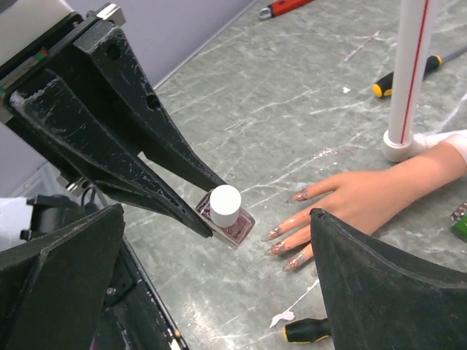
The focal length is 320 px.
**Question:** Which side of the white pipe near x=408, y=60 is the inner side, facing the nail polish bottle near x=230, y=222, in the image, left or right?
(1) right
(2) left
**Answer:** 2

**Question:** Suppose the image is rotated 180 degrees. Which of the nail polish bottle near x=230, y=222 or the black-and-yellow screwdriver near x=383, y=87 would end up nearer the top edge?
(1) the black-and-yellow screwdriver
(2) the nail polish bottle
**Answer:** 2

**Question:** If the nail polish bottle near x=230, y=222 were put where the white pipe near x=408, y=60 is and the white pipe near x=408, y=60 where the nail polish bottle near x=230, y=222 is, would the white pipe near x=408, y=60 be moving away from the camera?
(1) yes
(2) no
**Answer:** 2

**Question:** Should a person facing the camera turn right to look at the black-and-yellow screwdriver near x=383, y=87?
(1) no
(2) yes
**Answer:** 1

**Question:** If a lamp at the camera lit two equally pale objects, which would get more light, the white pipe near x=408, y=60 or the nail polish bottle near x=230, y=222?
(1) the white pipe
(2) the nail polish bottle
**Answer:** 2

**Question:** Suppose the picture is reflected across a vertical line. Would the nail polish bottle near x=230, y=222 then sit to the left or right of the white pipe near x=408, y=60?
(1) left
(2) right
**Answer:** 2

